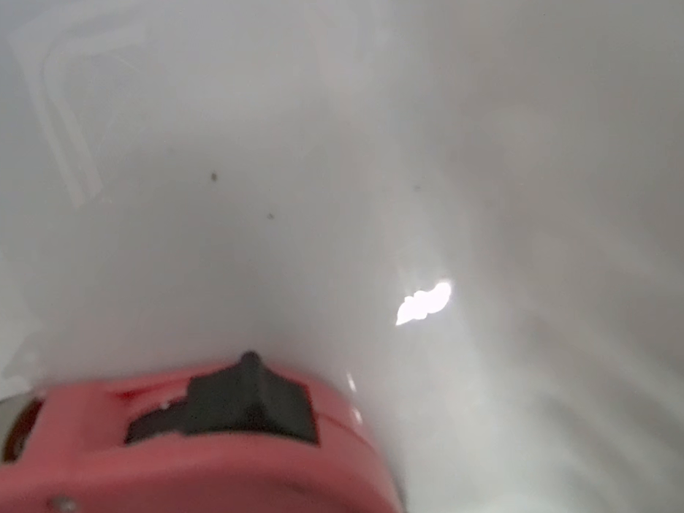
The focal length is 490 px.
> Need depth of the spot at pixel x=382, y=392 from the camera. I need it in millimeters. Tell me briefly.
84 mm, roughly.
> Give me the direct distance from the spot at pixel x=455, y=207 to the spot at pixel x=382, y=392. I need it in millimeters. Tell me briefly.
Roughly 31 mm.
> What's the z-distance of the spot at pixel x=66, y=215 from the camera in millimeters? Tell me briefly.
That's 60 mm.
